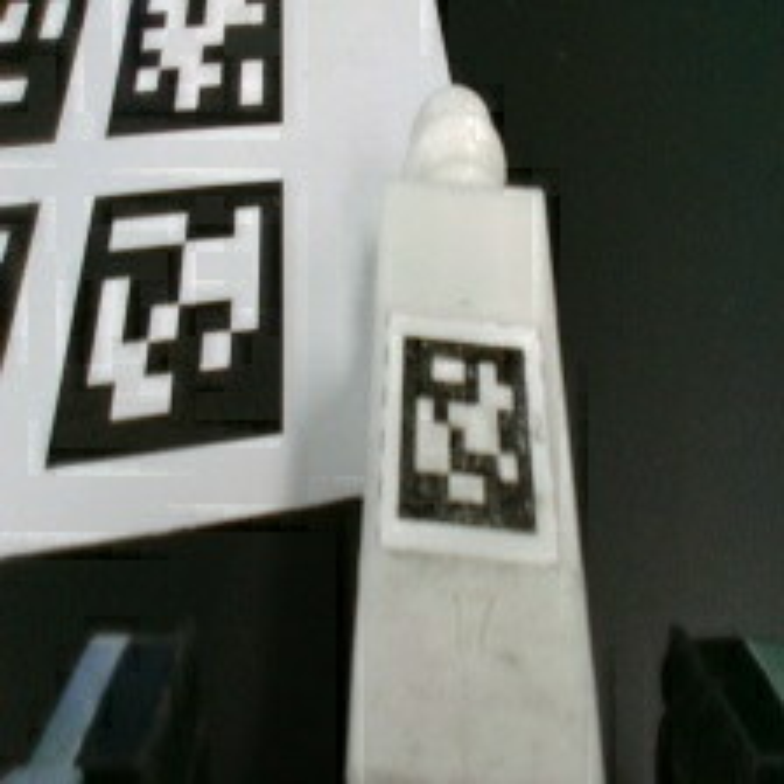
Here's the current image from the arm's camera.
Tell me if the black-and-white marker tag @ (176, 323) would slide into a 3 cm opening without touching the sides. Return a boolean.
false
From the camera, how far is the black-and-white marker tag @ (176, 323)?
~12.9 cm
